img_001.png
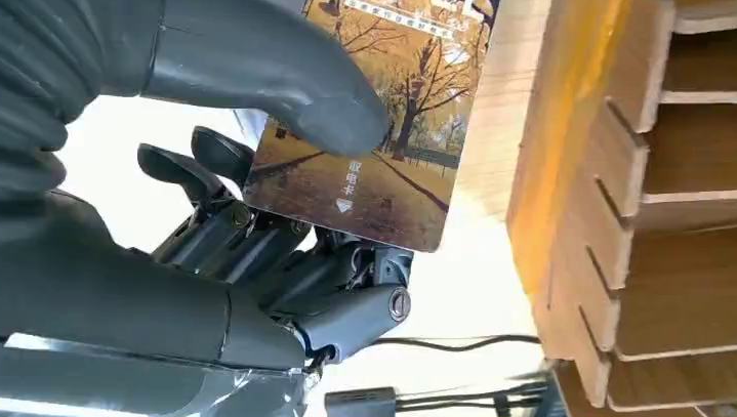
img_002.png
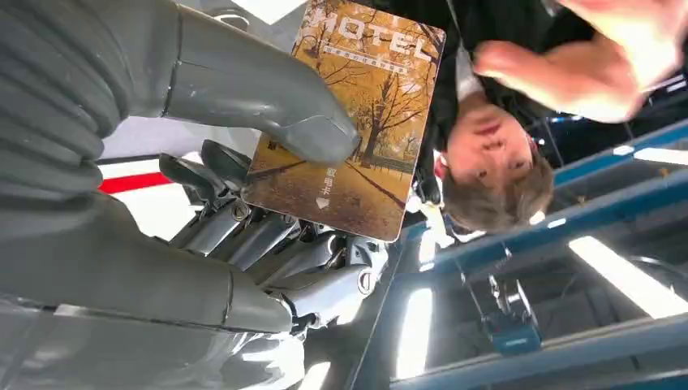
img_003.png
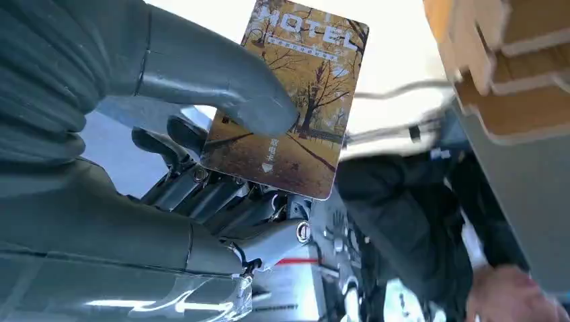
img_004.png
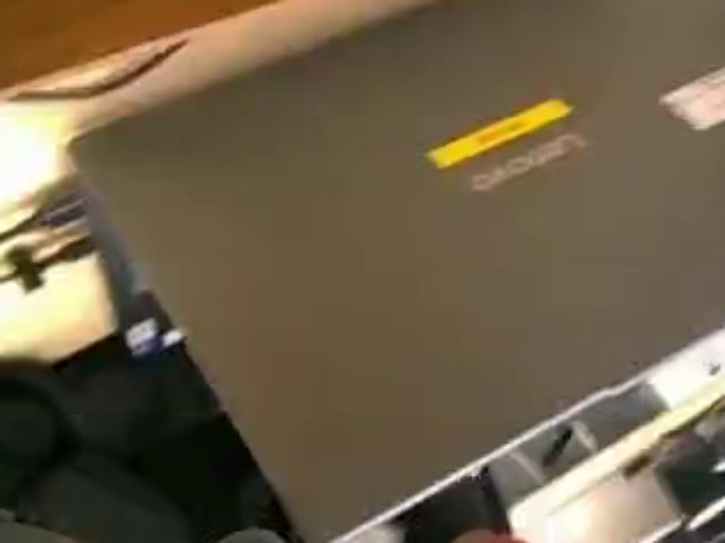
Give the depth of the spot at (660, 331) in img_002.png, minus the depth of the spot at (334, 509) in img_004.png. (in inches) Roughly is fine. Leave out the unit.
60
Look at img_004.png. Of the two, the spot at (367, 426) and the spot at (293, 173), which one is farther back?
spot at (293, 173)
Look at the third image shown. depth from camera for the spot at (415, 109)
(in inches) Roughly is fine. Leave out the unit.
17
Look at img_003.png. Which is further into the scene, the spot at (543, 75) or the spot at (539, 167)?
spot at (539, 167)
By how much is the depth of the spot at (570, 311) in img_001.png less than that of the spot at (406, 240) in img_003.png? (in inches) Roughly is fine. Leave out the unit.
15
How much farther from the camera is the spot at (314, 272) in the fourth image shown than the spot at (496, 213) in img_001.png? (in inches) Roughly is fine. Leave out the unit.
7
